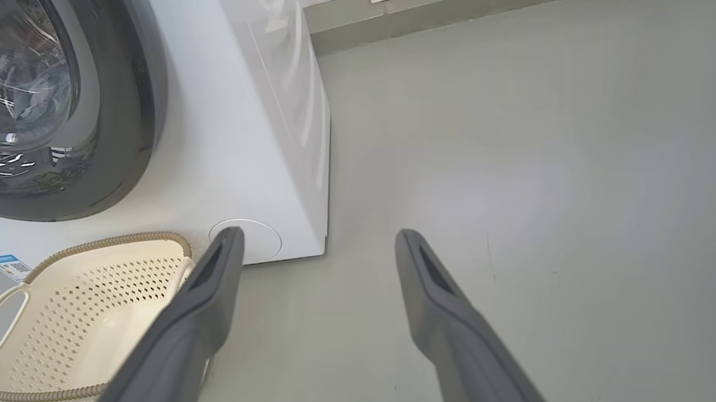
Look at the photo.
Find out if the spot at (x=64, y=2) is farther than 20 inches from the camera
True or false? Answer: false
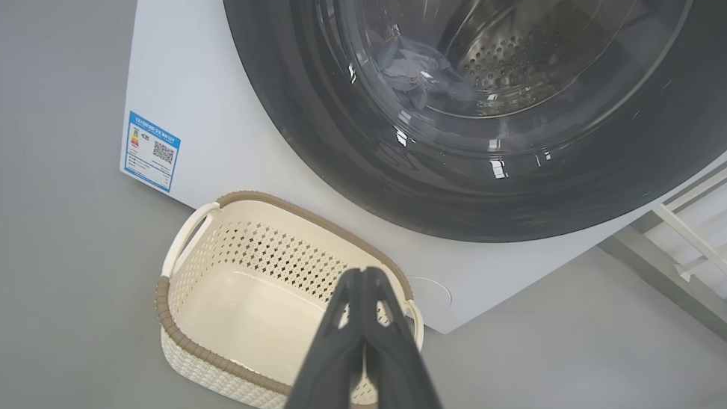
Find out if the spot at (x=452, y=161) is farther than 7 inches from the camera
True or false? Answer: true
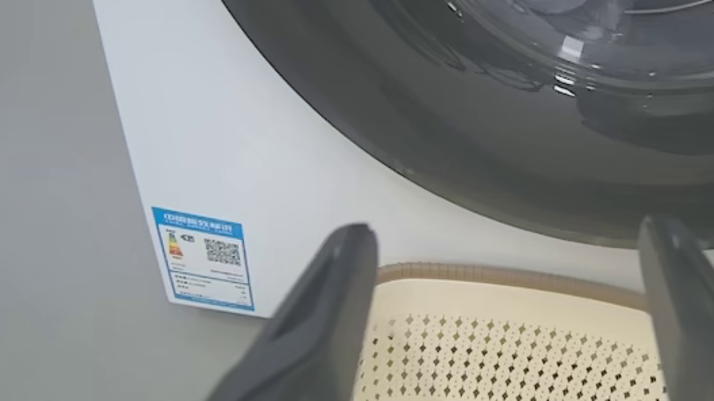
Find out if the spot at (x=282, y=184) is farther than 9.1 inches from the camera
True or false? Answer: true
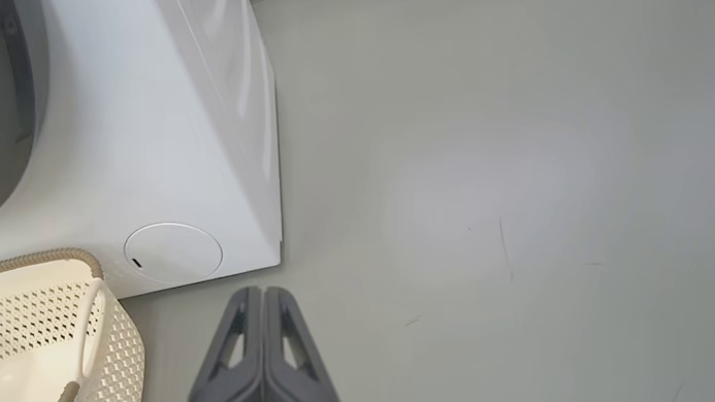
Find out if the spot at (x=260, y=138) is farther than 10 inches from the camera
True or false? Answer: true
